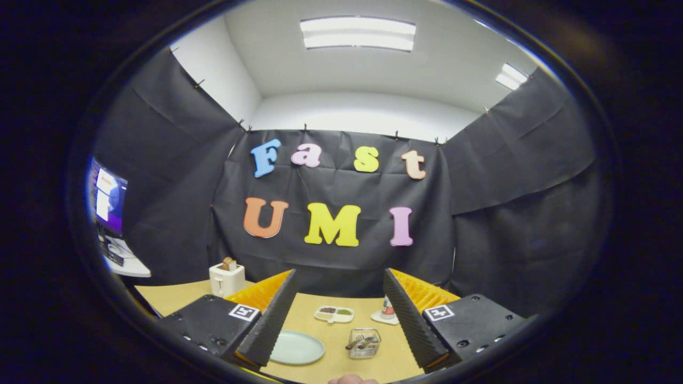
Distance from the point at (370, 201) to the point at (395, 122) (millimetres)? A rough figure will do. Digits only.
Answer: 1227
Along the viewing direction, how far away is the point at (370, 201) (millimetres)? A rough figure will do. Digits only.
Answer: 1175
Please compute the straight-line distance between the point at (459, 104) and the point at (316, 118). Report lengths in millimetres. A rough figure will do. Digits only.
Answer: 2329
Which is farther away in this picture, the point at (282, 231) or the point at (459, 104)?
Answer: point at (459, 104)
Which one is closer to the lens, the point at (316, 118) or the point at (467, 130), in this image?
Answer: point at (467, 130)
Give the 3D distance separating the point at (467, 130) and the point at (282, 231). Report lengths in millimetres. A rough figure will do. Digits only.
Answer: 1697
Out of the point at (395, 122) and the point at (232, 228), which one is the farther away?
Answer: point at (395, 122)
